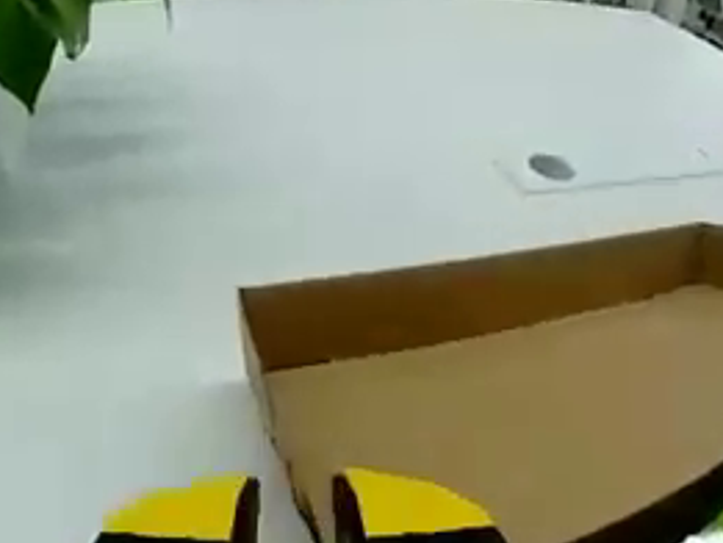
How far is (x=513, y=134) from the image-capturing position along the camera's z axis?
0.512 metres

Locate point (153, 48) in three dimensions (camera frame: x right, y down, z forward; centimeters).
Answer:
(-24.1, -25.9, 61.9)

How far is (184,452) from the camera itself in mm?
245

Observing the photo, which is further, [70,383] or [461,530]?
[70,383]

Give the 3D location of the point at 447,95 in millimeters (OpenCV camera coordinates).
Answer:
(89, -175, 568)

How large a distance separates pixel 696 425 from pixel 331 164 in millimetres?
331

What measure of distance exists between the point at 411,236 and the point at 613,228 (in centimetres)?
15.9

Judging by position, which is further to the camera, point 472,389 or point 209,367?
point 209,367

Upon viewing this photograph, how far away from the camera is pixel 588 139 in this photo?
522 millimetres

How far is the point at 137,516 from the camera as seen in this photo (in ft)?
0.291

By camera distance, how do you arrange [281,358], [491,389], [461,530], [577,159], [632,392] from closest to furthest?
[461,530] → [632,392] → [491,389] → [281,358] → [577,159]

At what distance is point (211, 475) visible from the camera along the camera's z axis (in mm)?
239

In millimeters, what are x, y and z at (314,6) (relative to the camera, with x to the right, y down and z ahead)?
(-63, -383, 789)

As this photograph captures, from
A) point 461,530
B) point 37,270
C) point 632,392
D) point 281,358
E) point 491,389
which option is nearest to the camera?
point 461,530

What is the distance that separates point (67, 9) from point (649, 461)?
0.354 m

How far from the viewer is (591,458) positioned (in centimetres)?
17.8

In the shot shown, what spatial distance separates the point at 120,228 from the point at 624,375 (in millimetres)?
309

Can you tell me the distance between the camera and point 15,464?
0.731 feet

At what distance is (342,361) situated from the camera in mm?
273

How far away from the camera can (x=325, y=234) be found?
0.377 meters

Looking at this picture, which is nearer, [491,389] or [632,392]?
[632,392]

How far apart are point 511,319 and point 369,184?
0.571 feet

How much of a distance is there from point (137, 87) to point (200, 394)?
0.387 meters
